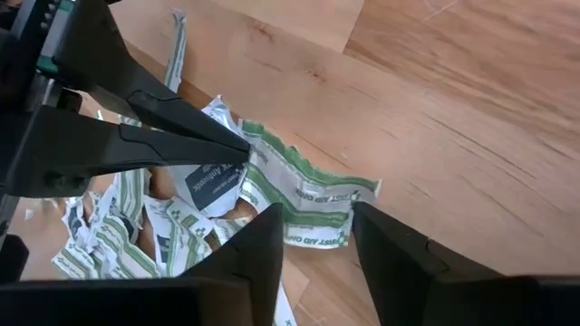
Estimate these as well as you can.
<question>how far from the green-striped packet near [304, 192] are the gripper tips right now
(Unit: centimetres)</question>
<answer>1.0 centimetres</answer>
